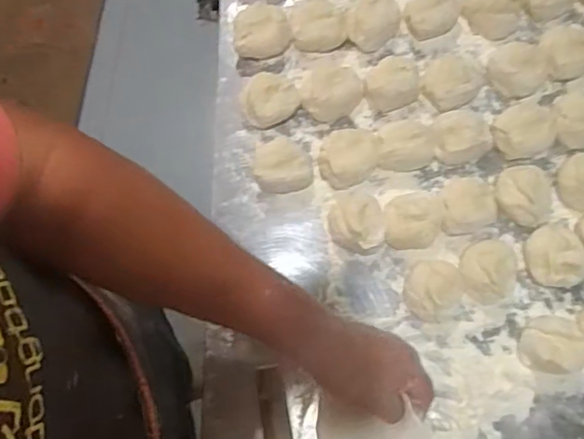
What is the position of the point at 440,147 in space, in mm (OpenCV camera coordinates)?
(137, -67, 533)

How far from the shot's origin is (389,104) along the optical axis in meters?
0.544

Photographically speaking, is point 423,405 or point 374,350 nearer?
point 374,350

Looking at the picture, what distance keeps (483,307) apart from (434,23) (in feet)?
0.890

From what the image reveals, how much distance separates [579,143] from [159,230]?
403 mm

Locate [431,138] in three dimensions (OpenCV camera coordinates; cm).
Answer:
(12.6, -7.3, 52.4)

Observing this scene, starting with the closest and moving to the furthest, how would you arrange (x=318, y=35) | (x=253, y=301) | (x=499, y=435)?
(x=253, y=301) → (x=499, y=435) → (x=318, y=35)

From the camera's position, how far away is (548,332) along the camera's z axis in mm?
497

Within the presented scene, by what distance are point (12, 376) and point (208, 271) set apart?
13.8 centimetres

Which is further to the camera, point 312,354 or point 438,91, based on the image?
point 438,91

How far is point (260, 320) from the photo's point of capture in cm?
39.8

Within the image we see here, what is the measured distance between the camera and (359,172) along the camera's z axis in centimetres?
52.3

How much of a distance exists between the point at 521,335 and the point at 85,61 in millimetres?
1230

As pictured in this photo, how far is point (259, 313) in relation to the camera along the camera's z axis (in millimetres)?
393

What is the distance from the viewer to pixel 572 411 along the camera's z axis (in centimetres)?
50.3

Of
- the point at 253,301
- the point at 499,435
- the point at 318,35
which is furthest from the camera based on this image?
the point at 318,35

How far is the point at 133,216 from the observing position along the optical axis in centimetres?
34.4

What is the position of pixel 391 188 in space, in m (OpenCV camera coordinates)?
(0.093, -0.029, 0.544)

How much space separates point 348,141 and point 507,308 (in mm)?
209

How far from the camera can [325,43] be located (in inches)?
22.06

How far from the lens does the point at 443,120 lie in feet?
1.766

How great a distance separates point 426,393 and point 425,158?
0.694 feet

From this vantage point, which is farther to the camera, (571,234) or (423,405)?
(571,234)
